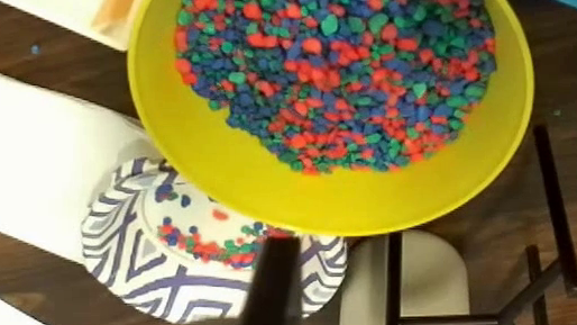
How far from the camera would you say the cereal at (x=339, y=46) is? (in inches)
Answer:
~15.1 inches
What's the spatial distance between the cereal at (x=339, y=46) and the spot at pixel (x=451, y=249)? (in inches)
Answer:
~7.3 inches
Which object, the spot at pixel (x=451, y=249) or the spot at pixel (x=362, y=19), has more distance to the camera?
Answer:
the spot at pixel (x=451, y=249)
